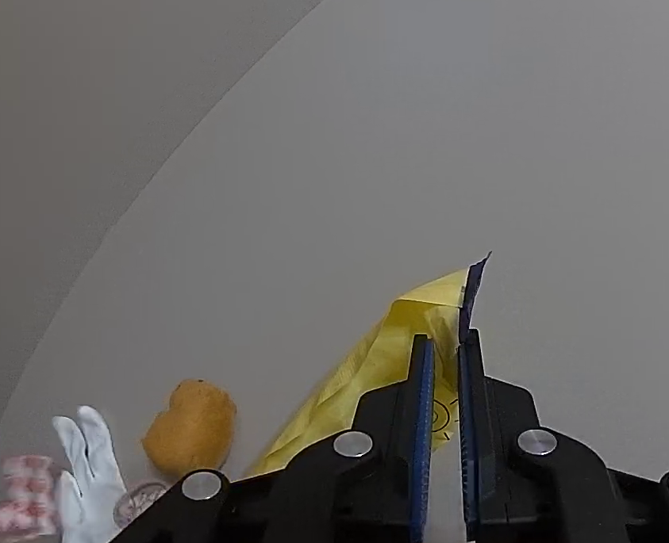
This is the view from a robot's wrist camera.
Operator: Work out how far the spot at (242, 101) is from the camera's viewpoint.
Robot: ~32.9 cm.
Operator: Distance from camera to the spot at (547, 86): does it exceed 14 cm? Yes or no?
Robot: Yes.
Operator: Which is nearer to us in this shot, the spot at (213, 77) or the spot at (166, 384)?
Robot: The spot at (166, 384).
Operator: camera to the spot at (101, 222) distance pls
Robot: ~33.6 cm.
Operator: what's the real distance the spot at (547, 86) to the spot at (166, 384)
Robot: ~24.4 cm.
